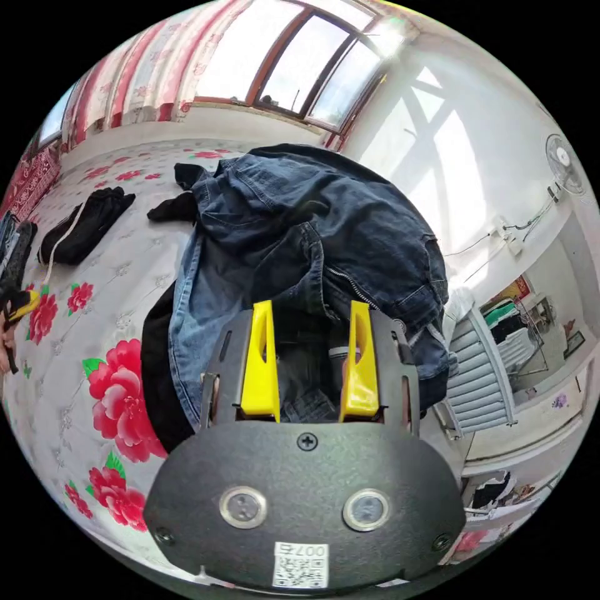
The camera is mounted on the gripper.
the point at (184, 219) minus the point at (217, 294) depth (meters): 0.099
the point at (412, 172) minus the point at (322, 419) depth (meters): 0.906
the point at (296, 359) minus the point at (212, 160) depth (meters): -0.525
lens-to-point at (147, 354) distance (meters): 0.229
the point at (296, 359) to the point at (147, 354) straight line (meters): 0.268
